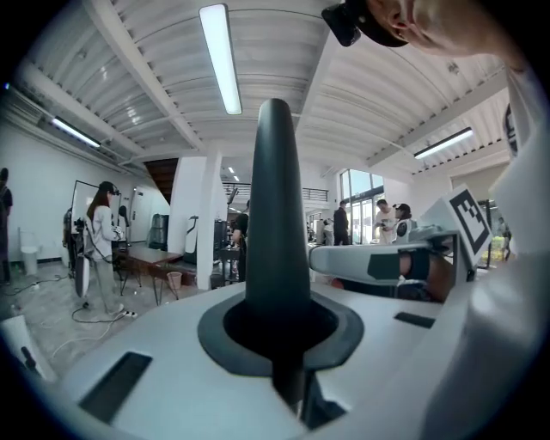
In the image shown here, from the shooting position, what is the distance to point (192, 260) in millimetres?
2467

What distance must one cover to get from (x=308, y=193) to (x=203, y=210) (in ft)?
14.984

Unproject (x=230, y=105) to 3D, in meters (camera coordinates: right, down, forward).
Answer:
(-0.508, -1.256, 1.162)

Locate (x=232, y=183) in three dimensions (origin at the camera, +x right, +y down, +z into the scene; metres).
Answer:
(-1.703, -1.284, 4.898)

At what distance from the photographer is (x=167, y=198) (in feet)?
11.688

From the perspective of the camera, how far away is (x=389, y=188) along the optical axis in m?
3.595

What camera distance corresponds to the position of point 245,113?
163.8 centimetres

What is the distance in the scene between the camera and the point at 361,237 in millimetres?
5327

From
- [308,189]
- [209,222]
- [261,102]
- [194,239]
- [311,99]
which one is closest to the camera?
[311,99]

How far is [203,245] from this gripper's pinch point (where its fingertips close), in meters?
2.480

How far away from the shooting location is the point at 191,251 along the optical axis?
2534mm

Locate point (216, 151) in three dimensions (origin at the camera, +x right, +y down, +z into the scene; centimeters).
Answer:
(-116.9, -126.6, 227.1)

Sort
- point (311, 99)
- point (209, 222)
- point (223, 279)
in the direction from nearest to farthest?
point (311, 99), point (223, 279), point (209, 222)

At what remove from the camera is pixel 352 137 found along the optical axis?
196.3 centimetres

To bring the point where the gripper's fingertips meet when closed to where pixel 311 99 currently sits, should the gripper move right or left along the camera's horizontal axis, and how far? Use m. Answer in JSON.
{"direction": "right", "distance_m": 0.401}

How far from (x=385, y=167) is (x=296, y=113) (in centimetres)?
250.8

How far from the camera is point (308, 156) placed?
2482mm

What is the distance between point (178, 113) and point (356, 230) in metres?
7.207

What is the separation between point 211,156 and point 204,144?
0.426 metres

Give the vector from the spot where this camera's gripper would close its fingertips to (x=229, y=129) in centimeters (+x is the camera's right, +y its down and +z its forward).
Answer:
(-83.6, -162.4, 191.4)

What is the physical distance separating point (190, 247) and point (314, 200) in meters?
5.041

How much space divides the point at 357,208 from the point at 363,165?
3.546 metres

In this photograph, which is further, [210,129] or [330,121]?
[210,129]

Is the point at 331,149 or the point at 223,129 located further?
the point at 331,149

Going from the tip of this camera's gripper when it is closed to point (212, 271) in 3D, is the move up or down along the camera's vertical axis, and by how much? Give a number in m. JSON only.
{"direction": "down", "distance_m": 1.045}

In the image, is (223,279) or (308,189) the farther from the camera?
(308,189)

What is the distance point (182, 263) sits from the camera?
7.771 feet
